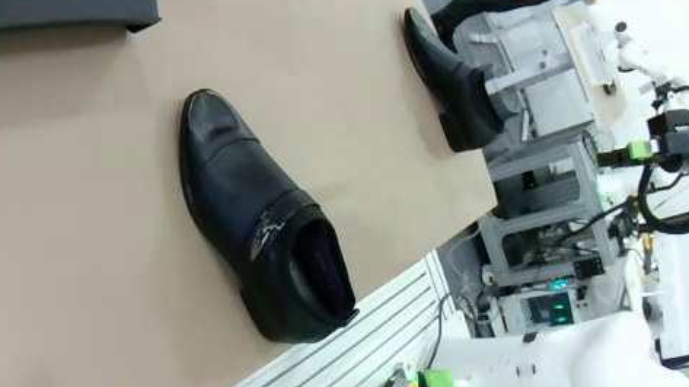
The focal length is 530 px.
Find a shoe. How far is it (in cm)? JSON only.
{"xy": [270, 230], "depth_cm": 47.4}
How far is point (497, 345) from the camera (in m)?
0.863
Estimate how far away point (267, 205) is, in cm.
48.3
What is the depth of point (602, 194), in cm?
226.6
